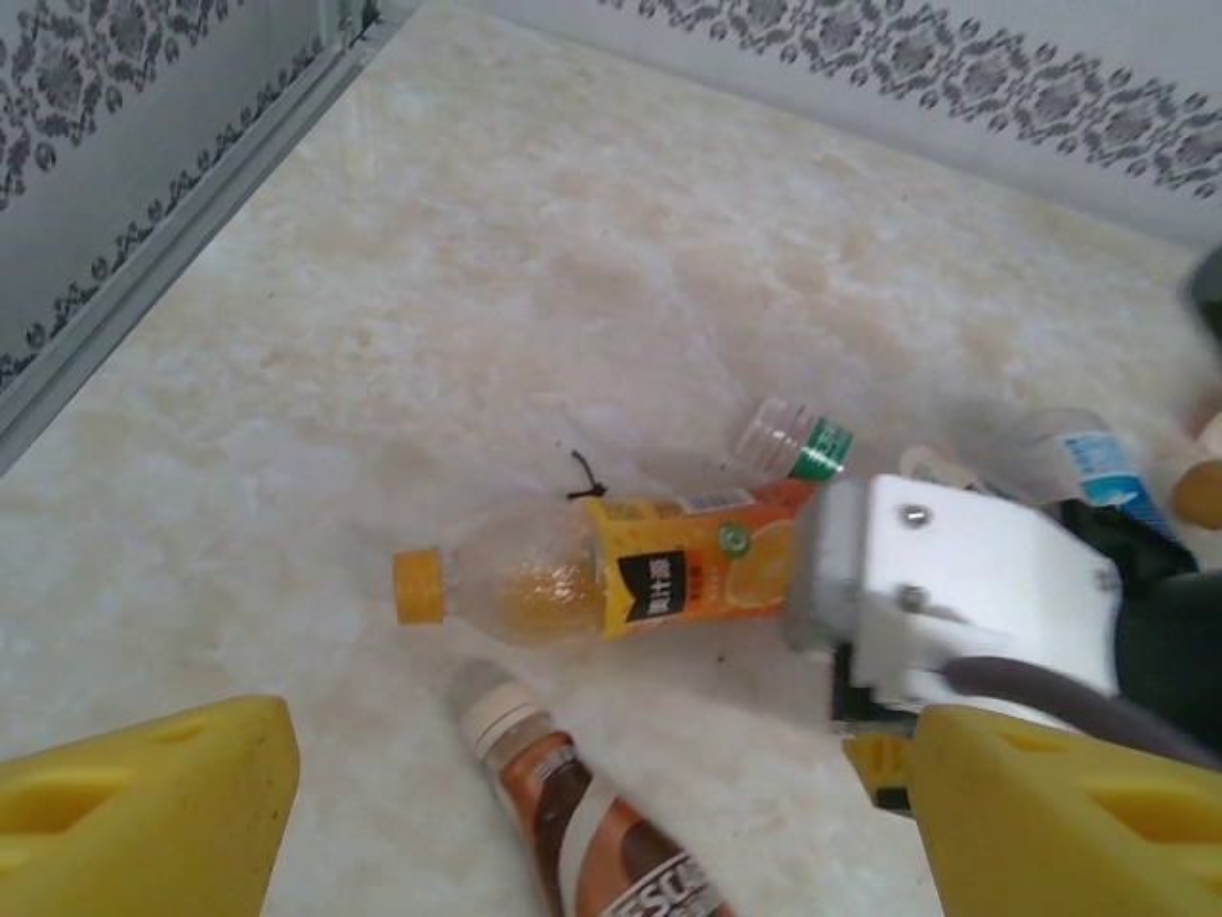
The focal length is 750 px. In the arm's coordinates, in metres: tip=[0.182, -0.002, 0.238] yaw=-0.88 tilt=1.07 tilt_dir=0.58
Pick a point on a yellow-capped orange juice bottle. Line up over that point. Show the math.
Yellow-capped orange juice bottle: at (592, 574)
Spot straight below the gripper: (477, 893)
Gap right in the picture ≈ 0.032 m
Gap up in the picture ≈ 0.109 m
Picture right, in the arm's axes = (cos(yaw), sin(yaw)) = (cos(-0.88), sin(-0.88)) = (0.637, -0.771)
Picture up, in the arm's axes = (-sin(yaw), cos(yaw)) = (0.771, 0.637)
Move = gap right × picture right + gap up × picture up = 0.032 × (0.637, -0.771) + 0.109 × (0.771, 0.637) = (0.104, 0.045) m
Target = tip + move = (0.182, -0.002) + (0.104, 0.045) = (0.286, 0.043) m
Distance to move = √(0.104² + 0.045²) = 0.113 m
Already lined up (within 0.02 m)? 0.113 ≥ 0.02, so no
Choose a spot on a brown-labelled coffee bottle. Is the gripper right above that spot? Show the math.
Brown-labelled coffee bottle: at (573, 822)
Spot straight below the gripper: (477, 893)
Gap right in the picture ≈ 0.029 m
Gap up in the picture ≈ 0.019 m
Picture right, in the arm's axes = (cos(yaw), sin(yaw)) = (cos(-0.88), sin(-0.88)) = (0.637, -0.771)
Picture up, in the arm's axes = (-sin(yaw), cos(yaw)) = (0.771, 0.637)
Move = gap right × picture right + gap up × picture up = 0.029 × (0.637, -0.771) + 0.019 × (0.771, 0.637) = (0.033, -0.010) m
Target = tip + move = (0.182, -0.002) + (0.033, -0.010) = (0.215, -0.012) m
Distance to move = √(0.033² + (-0.010)²) = 0.034 m
Lined up (within 0.02 m)? 0.034 ≥ 0.02, so no
